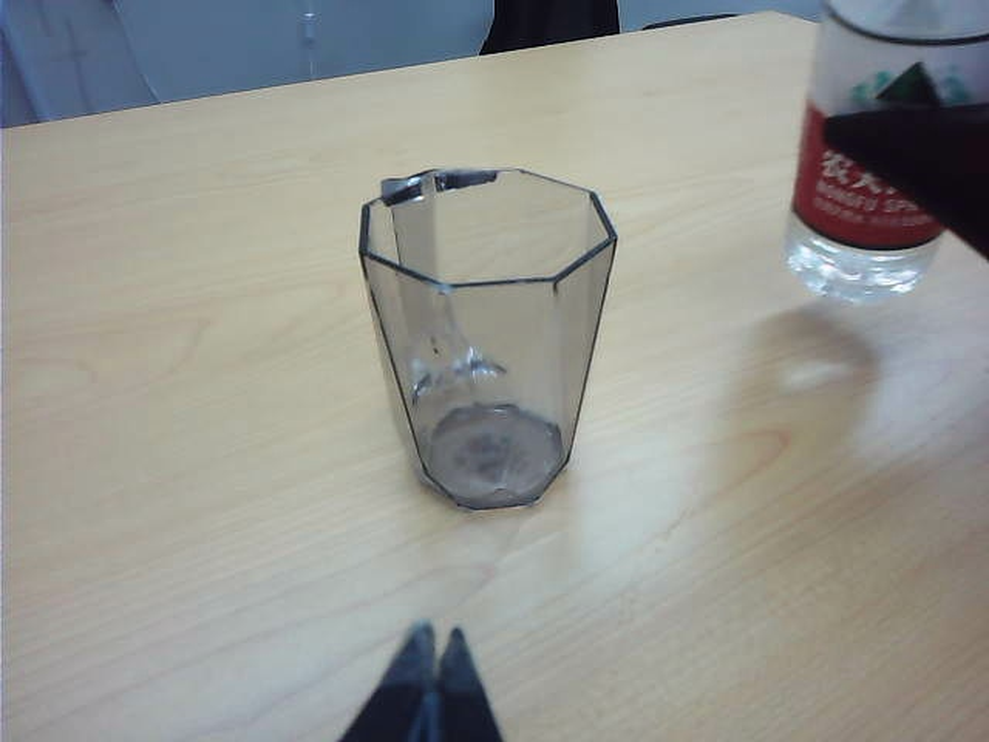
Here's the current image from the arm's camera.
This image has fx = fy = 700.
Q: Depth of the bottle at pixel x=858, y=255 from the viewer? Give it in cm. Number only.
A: 29.8
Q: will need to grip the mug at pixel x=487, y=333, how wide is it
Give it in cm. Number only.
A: 6.8
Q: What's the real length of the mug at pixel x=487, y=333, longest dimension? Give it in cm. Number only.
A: 12.2
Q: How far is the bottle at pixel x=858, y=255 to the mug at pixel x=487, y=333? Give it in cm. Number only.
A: 18.5
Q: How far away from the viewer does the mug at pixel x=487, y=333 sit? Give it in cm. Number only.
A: 20.2
